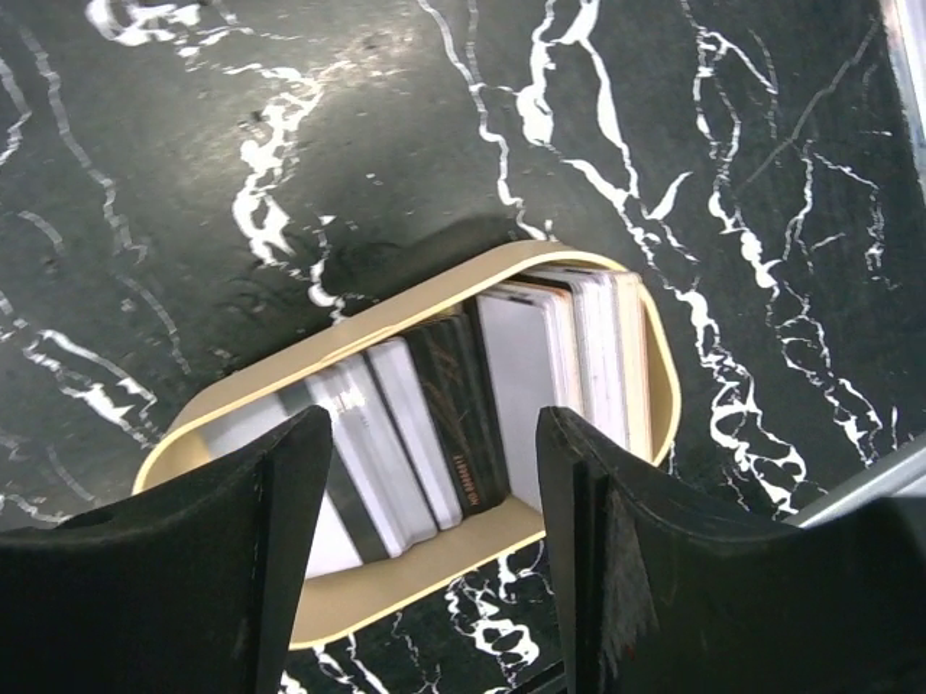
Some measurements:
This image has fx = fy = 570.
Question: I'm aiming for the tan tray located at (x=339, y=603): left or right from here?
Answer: Left

